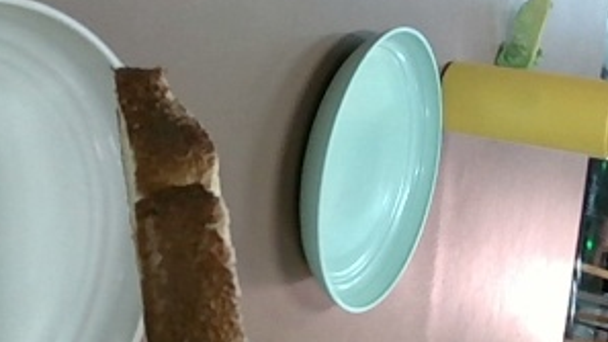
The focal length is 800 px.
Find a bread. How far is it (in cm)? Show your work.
Position in the image: (181, 218)
Edges: (135, 245), (228, 231)
Size in the image = √((228 − 135)² + (245 − 231)²) = 94 px
Real size ≈ 1.6 cm
Distance from the camera = focal length × real size / size in the image = 800 × 1.6 / 94 = 13.6 cm
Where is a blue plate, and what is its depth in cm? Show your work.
Position in the image: (377, 134)
Edges: (342, 305), (397, 30)
Size in the image = √((397 − 342)² + (305 − 30)²) = 280 px
Real size ≈ 19.5 cm
Distance from the camera = focal length × real size / size in the image = 800 × 19.5 / 280 = 55.7 cm
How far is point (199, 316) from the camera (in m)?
0.131
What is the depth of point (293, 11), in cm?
47.3
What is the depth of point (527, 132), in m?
0.672
